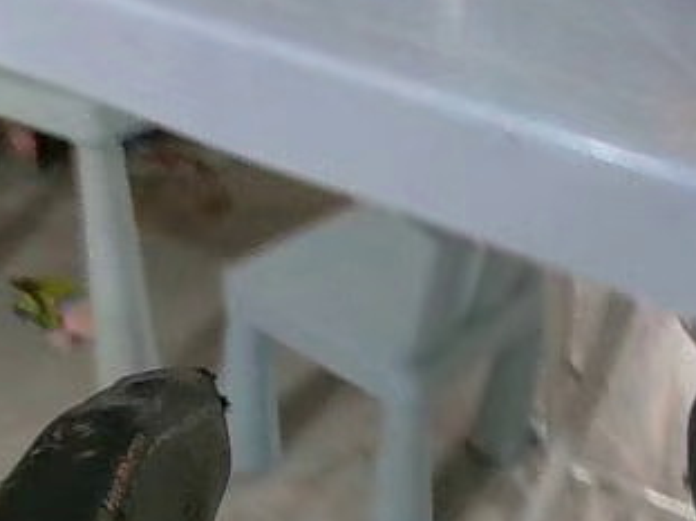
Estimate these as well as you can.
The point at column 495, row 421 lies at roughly 115.9 cm from the camera.
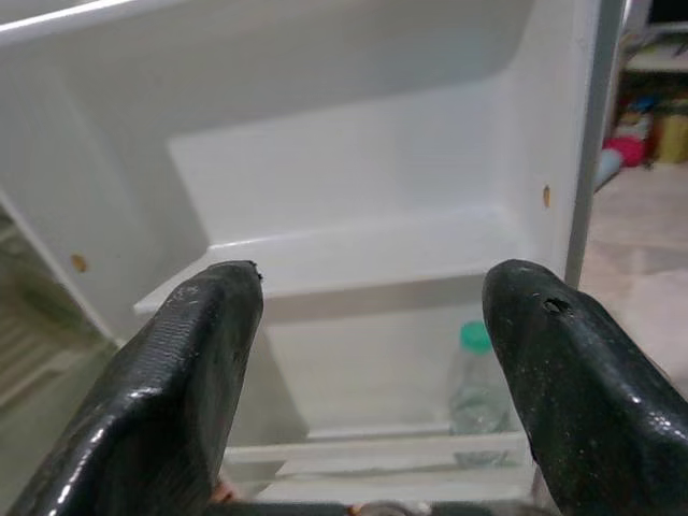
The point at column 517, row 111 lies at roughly 30.2 cm from the camera.
